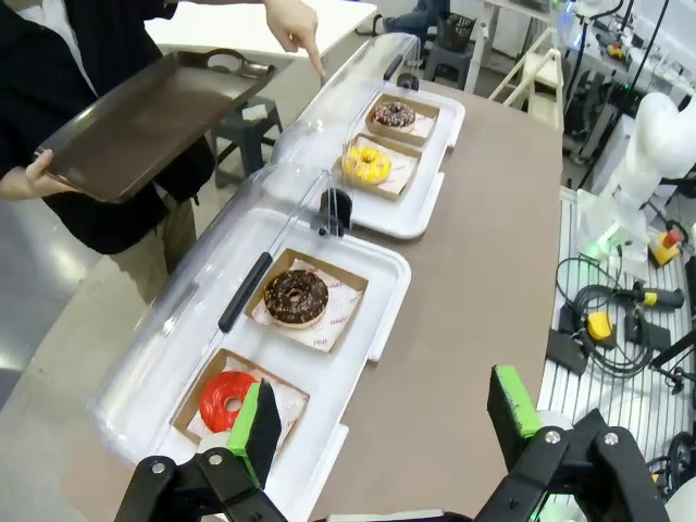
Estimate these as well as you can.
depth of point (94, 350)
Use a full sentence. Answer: Seen from the camera, point (94, 350) lies at a depth of 1414mm.
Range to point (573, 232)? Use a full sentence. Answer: The distance between the camera and point (573, 232) comes out to 894mm.
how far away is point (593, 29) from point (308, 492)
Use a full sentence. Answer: The segment joining point (308, 492) and point (593, 29) has a length of 2935mm.
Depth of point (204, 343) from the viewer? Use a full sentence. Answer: Seen from the camera, point (204, 343) lies at a depth of 354mm.
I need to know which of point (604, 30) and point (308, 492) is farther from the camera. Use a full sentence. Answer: Given point (604, 30) and point (308, 492), the farther one from the lens is point (604, 30).
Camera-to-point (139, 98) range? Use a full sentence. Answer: Point (139, 98) lies at roughly 584mm from the camera.
